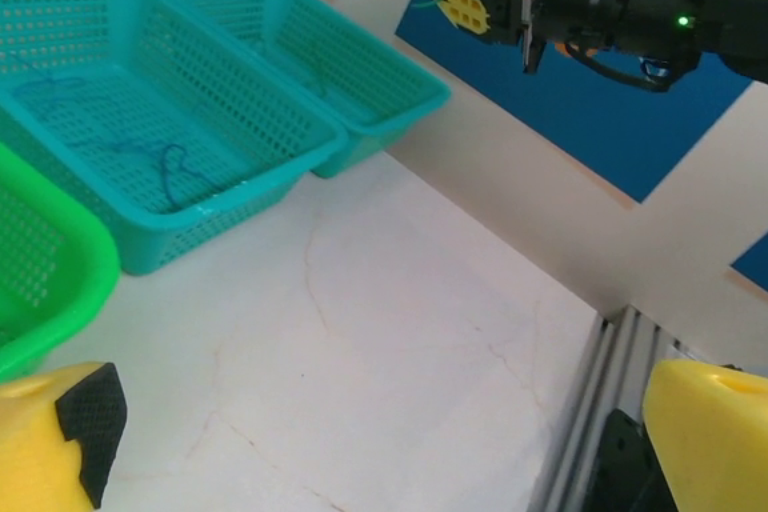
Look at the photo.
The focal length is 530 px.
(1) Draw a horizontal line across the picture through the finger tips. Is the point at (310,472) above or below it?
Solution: below
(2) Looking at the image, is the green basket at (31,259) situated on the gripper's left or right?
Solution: left
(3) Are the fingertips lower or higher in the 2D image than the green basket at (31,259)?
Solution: lower
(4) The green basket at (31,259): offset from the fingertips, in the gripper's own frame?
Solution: left: 9.2 inches; down: 4.7 inches; forward: 8.9 inches
